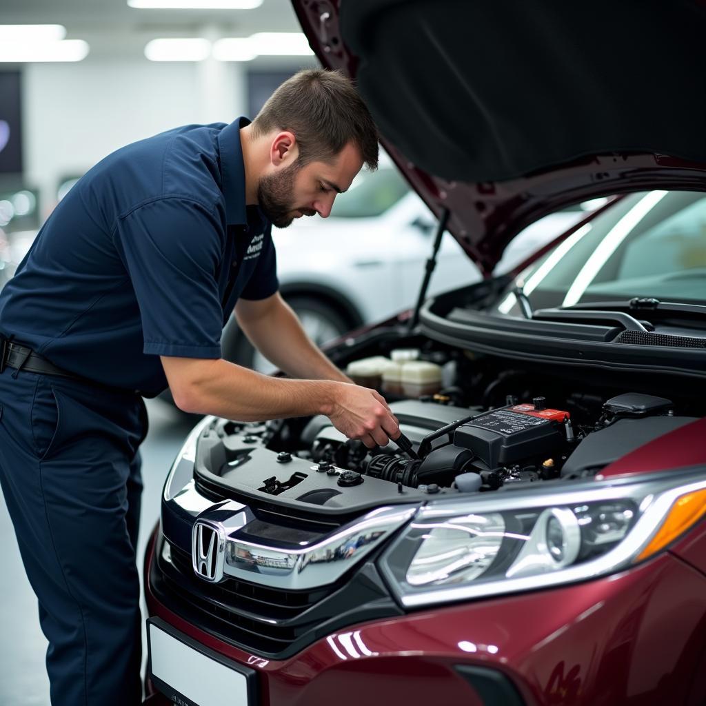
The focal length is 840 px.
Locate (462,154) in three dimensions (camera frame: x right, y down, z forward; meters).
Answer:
(0.29, -0.53, 2.22)

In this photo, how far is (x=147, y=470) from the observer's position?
3.56m

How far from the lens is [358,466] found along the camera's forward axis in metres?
1.77

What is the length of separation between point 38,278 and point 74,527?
1.62ft

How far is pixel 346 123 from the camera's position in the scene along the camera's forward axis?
1562 millimetres

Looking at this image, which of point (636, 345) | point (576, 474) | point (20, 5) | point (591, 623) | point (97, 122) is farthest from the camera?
point (97, 122)

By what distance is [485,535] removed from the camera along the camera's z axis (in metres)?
1.17

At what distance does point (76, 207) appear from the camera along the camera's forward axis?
5.25 ft

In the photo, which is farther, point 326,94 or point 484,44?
point 484,44

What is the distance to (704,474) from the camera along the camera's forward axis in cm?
118

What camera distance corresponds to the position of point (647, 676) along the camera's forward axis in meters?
1.09

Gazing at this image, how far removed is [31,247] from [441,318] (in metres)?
0.99

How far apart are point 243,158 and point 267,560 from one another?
779mm

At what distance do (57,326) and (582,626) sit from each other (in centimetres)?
111

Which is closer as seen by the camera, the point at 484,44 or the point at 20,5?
the point at 484,44

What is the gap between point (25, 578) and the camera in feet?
9.03

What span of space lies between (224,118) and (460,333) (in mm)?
9756

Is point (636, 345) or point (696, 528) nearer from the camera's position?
point (696, 528)

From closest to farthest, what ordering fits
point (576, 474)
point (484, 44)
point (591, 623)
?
1. point (591, 623)
2. point (576, 474)
3. point (484, 44)

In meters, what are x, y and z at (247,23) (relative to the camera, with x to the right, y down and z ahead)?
(-1.31, -4.09, 10.38)

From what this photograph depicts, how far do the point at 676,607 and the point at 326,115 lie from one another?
101 cm

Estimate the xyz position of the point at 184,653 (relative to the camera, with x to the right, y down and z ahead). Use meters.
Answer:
(-0.28, 0.50, 1.40)

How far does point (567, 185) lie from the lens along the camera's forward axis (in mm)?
2150
